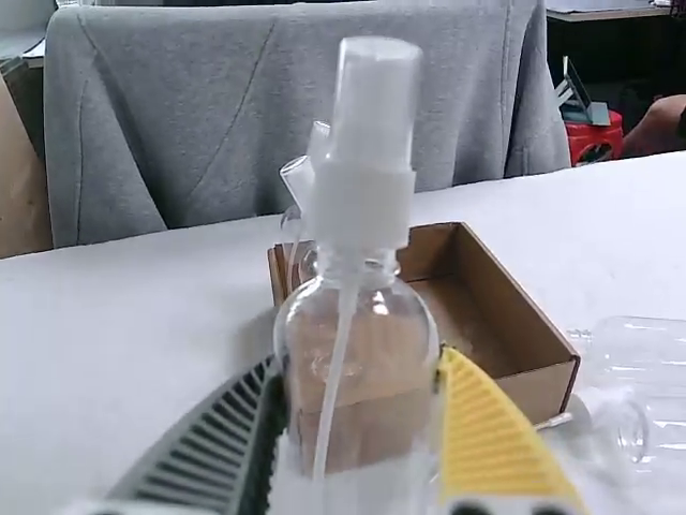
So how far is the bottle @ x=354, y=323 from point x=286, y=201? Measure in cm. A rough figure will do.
41
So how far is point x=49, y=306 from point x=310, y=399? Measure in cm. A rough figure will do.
37
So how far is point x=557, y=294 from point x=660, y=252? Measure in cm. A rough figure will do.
12
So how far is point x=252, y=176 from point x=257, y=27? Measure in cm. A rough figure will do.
14
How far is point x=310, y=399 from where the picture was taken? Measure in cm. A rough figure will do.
11
